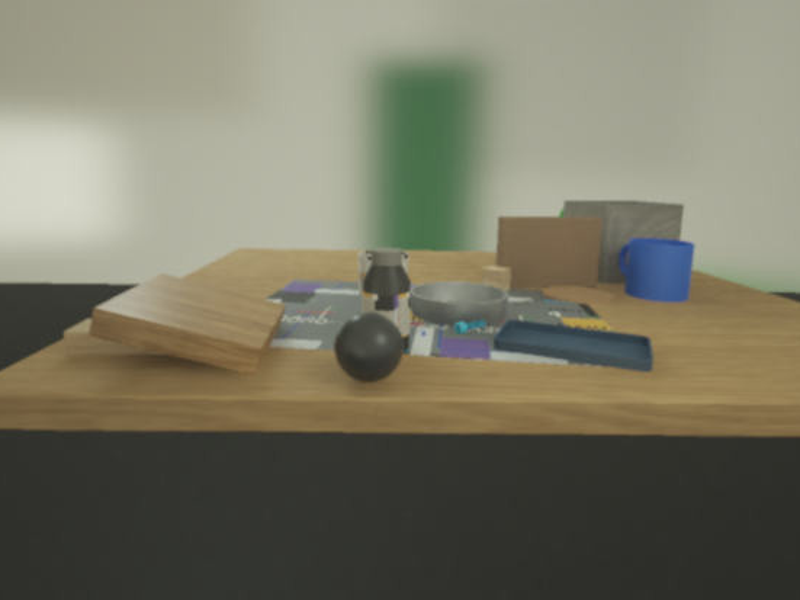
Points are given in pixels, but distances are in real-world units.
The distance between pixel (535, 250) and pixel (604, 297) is 12.1 cm.
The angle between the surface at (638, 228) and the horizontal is 90°.
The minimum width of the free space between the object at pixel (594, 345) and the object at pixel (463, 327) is 2.1 cm.
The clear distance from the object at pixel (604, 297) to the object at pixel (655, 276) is 3.0 cm.
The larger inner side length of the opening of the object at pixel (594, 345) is 13.8 cm.
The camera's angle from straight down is 76°.
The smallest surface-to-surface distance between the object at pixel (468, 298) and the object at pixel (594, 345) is 2.2 cm.
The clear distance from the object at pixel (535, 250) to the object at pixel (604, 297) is 0.8 cm.
